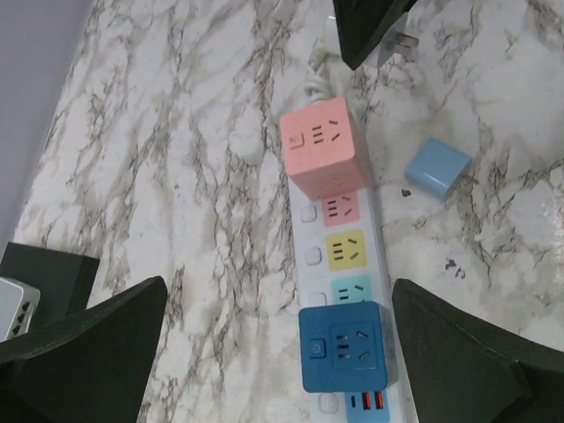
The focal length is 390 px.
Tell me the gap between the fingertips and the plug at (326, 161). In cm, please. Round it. 18 centimeters
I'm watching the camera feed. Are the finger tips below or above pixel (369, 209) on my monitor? below
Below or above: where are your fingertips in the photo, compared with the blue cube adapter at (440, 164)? below
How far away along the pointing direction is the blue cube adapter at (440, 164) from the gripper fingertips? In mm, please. 184 millimeters
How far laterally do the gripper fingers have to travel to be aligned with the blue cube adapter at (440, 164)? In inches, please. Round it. 5 inches right
